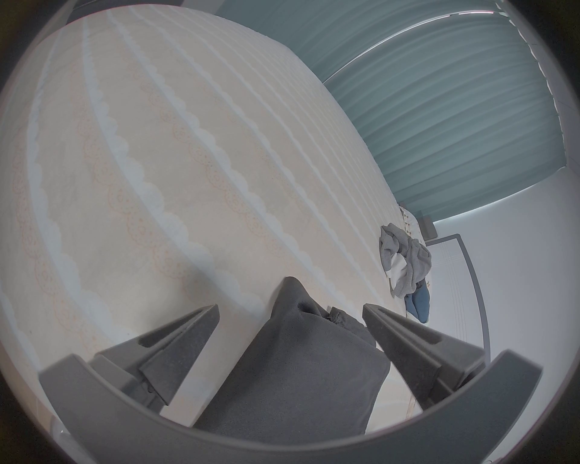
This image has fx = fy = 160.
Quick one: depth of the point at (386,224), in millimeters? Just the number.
553

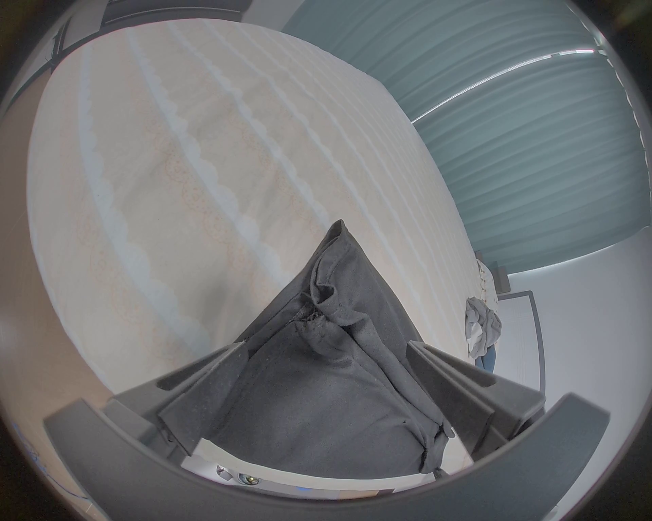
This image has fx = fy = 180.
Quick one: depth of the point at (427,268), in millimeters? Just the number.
332

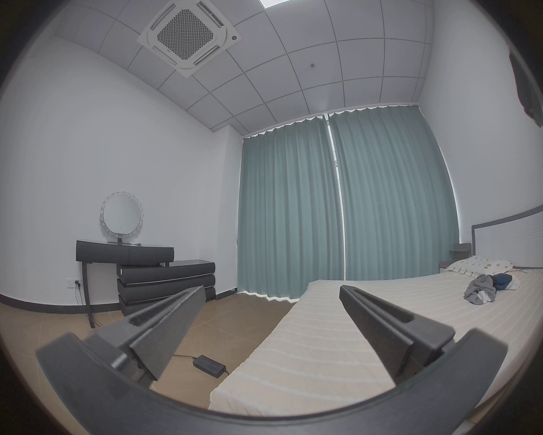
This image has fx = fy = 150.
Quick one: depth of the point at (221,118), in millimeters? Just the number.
2224

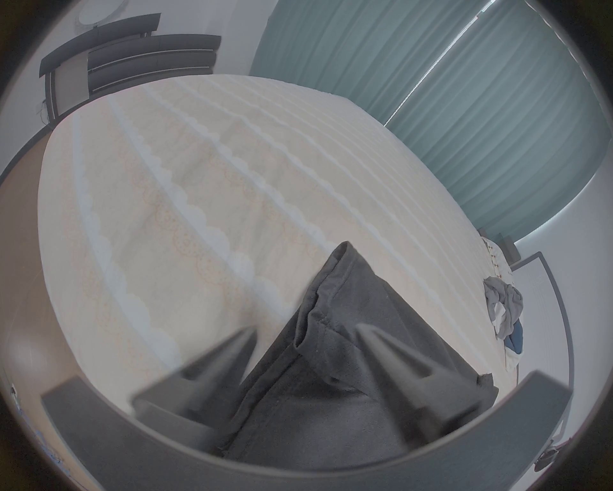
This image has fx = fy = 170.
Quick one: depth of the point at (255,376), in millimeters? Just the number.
87

